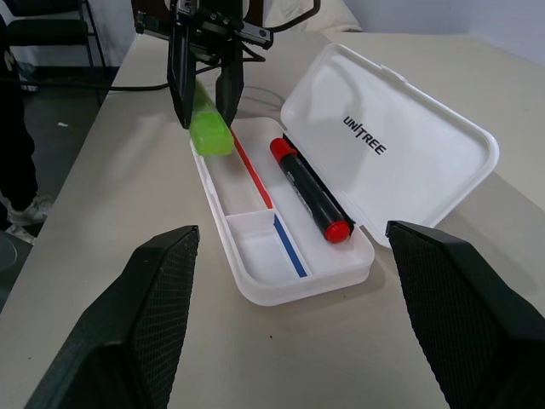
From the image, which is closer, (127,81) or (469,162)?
(469,162)

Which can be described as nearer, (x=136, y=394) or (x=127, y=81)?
(x=136, y=394)

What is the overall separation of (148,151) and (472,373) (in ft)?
0.970

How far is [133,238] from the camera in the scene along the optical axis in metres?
0.226

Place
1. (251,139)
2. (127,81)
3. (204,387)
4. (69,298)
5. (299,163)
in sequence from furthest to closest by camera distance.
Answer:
(127,81)
(251,139)
(299,163)
(69,298)
(204,387)

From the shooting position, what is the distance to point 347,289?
0.205 m

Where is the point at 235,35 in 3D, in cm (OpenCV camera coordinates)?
(-2.5, -12.9, 25.7)

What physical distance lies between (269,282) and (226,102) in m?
0.145

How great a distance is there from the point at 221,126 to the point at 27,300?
162 millimetres

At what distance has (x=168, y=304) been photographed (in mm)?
73

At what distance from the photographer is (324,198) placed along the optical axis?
0.239 m

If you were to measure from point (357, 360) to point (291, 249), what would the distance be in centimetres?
7.3

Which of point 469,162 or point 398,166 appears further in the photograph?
point 398,166

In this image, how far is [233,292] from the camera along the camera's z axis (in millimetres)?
199

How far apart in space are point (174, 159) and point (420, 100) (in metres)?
0.201

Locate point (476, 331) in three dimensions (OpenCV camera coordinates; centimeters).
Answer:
(3.9, 2.4, 6.3)

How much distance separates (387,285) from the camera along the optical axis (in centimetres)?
20.8

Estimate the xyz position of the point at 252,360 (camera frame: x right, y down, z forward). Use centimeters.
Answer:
(-0.8, 7.8, 16.6)

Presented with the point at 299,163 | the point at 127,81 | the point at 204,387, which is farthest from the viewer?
the point at 127,81

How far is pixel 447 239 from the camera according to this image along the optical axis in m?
0.080

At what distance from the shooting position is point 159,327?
0.068 meters

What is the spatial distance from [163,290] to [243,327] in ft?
0.397

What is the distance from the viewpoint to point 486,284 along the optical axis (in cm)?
6.5
